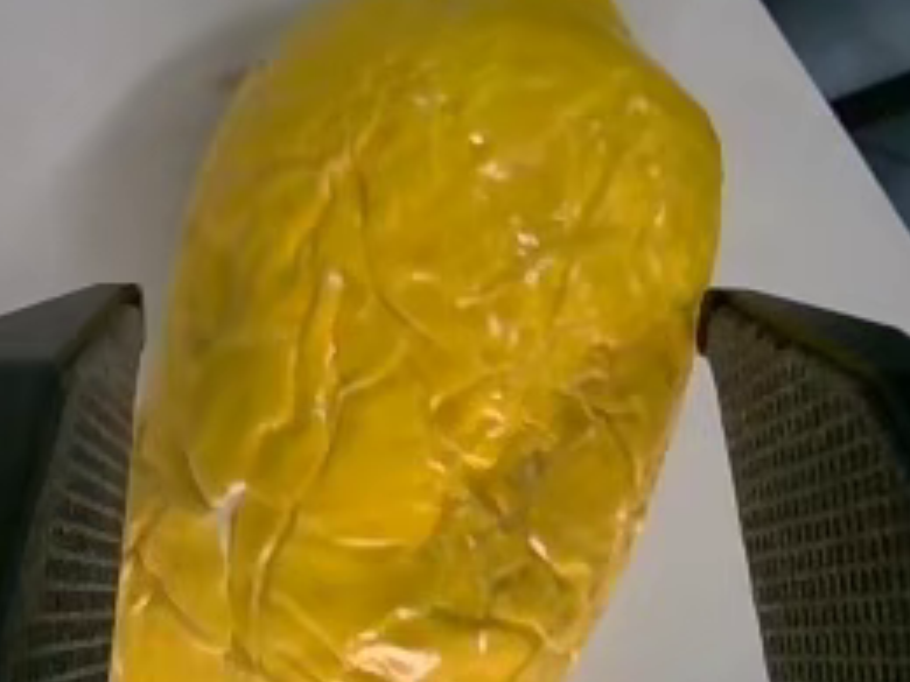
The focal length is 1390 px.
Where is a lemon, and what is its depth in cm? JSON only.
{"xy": [414, 368], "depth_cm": 10.0}
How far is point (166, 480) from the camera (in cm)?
10.9
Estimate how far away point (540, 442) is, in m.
0.100
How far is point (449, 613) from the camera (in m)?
0.101
